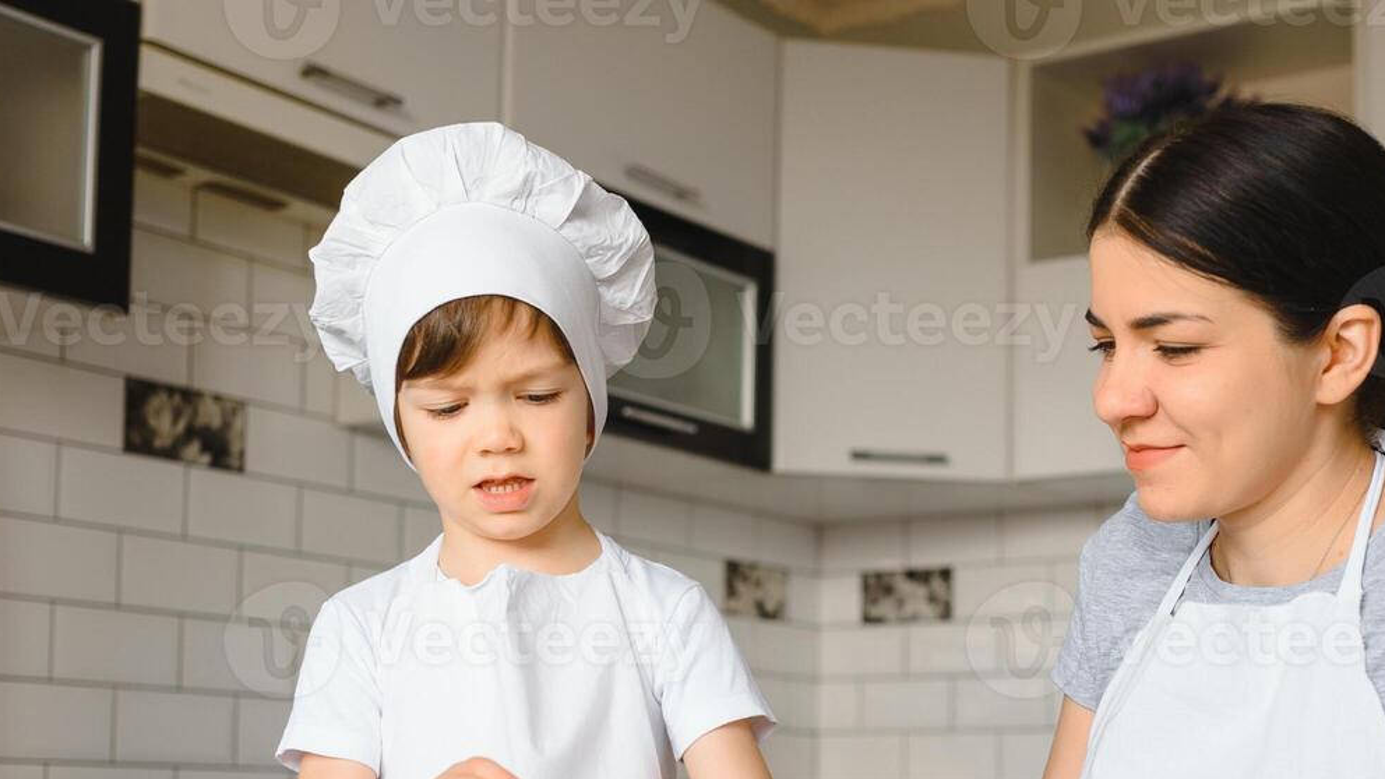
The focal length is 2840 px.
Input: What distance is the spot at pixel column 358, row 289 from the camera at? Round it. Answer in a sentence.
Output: From the viewpoint of this photo, the spot at pixel column 358, row 289 is 1.9 metres away.
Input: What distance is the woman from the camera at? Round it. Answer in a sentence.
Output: From the viewpoint of this photo, the woman is 1.8 metres away.
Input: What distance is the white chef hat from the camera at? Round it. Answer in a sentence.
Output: From the viewpoint of this photo, the white chef hat is 1.8 metres away.
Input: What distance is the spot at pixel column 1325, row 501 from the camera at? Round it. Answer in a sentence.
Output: From the viewpoint of this photo, the spot at pixel column 1325, row 501 is 1.9 metres away.
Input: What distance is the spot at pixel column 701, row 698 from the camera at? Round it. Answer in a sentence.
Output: From the viewpoint of this photo, the spot at pixel column 701, row 698 is 1.9 metres away.
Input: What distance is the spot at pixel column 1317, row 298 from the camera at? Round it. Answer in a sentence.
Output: From the viewpoint of this photo, the spot at pixel column 1317, row 298 is 1.8 metres away.
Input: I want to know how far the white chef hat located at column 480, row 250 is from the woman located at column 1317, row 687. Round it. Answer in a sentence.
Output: The 3D distance between the white chef hat located at column 480, row 250 and the woman located at column 1317, row 687 comes to 0.6 metres.
